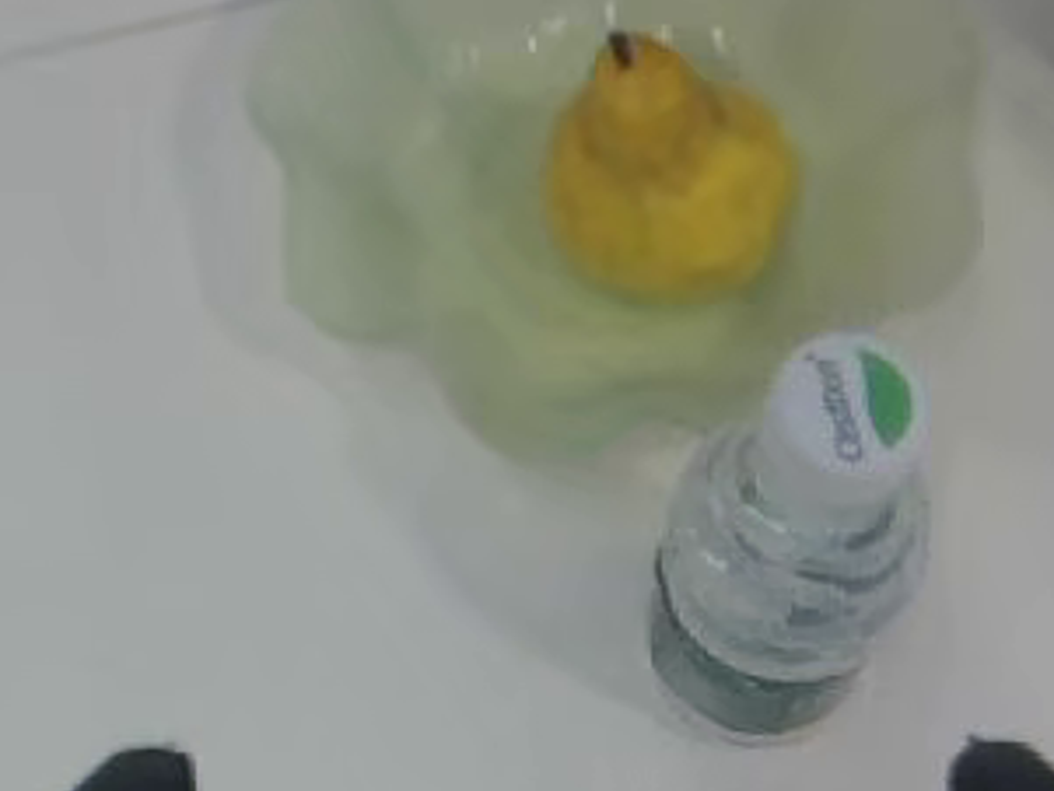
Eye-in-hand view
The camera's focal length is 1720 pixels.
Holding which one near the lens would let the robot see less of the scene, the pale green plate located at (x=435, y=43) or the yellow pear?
The pale green plate
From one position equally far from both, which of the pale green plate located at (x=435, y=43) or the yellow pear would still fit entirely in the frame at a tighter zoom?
The yellow pear
